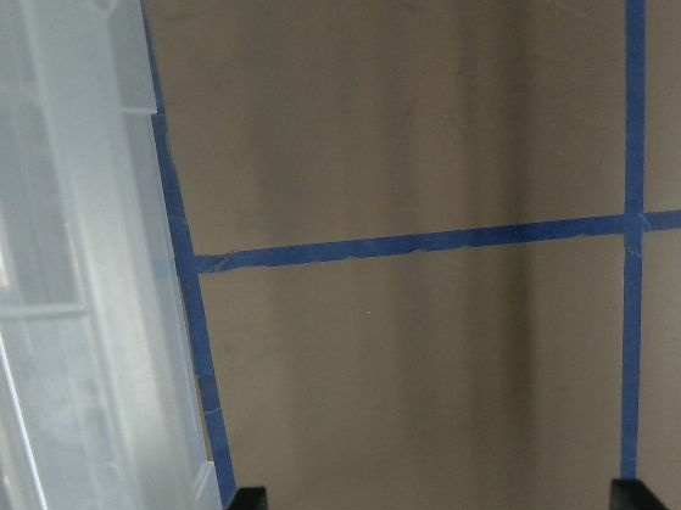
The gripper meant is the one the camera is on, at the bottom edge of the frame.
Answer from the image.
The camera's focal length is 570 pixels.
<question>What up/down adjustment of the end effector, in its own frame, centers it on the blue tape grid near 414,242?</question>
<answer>2.6 in up.</answer>
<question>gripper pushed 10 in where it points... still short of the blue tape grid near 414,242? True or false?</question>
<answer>False.</answer>
